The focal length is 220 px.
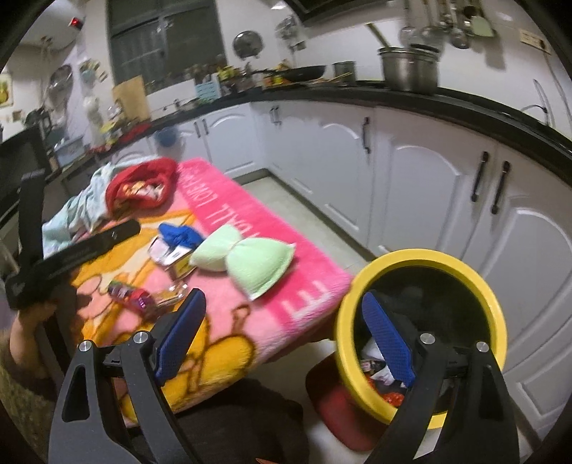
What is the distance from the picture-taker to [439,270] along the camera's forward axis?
0.293m

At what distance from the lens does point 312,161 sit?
3.470 feet

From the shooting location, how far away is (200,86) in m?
1.617

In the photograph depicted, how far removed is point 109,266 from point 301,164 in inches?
42.01

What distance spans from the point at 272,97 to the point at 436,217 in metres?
1.105

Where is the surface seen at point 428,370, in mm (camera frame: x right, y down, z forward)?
(51, 48, 53)

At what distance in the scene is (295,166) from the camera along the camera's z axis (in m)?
1.279

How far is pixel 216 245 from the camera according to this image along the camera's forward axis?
0.285 metres

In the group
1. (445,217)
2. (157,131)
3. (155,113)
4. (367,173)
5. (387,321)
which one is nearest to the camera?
(387,321)

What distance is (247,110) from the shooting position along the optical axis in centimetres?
148.0

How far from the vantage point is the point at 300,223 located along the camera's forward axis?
51.30 inches

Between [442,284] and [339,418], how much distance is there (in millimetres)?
344

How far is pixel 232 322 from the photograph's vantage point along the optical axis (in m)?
0.230

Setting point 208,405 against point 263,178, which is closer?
point 208,405

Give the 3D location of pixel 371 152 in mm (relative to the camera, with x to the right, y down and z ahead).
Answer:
(290, -273, 658)

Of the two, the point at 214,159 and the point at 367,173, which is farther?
the point at 214,159

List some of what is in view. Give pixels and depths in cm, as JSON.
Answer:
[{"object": "yellow-rimmed bin", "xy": [422, 321], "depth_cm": 35.8}]

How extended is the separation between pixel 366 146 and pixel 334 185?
12.75 inches
